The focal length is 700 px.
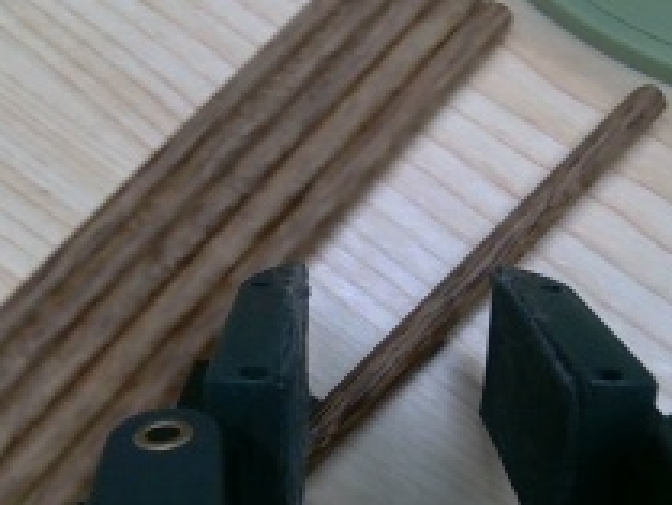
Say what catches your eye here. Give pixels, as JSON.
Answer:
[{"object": "lone chopstick", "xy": [496, 262]}]

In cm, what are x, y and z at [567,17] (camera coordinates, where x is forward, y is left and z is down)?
(15.0, -4.9, -4.9)

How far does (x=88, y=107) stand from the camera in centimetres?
14.1

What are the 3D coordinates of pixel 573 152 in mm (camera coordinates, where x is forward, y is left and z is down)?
(134, -45, -19)

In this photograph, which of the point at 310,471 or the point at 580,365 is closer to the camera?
the point at 580,365

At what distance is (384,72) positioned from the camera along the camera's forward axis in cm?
14.1

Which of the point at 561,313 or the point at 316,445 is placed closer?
the point at 561,313

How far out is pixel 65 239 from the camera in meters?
0.125

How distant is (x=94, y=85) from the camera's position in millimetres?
144

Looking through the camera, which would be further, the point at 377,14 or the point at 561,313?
the point at 377,14

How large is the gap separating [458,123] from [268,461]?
0.088 metres

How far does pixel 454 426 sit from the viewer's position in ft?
0.352

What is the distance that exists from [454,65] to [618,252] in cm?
4.9

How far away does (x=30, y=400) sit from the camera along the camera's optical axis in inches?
4.17

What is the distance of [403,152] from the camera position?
0.135 metres

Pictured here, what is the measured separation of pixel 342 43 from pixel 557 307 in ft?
0.267

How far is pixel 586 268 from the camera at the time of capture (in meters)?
0.122

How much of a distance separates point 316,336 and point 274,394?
0.047m
